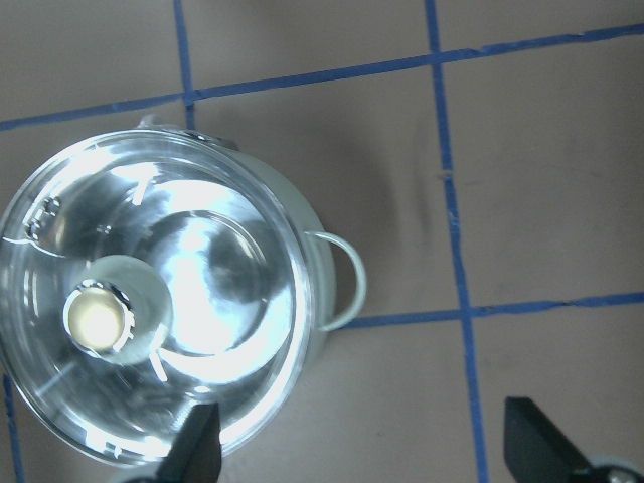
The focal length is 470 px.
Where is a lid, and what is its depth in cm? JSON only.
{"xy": [155, 292], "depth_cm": 29.8}
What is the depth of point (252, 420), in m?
0.33
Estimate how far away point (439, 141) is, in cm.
43.2
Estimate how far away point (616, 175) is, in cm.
41.4
